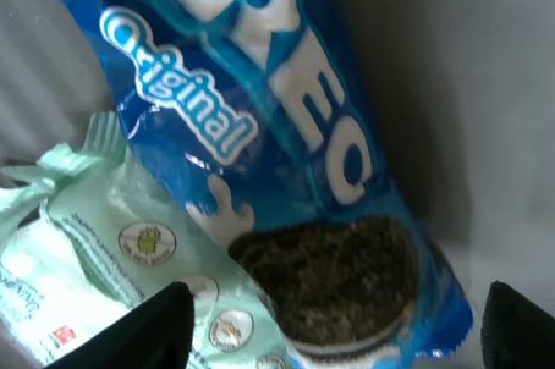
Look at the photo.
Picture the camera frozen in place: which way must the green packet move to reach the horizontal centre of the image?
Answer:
Right.
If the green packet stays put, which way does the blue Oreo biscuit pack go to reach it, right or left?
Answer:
Left.
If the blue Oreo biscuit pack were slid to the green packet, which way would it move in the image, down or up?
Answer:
Down.
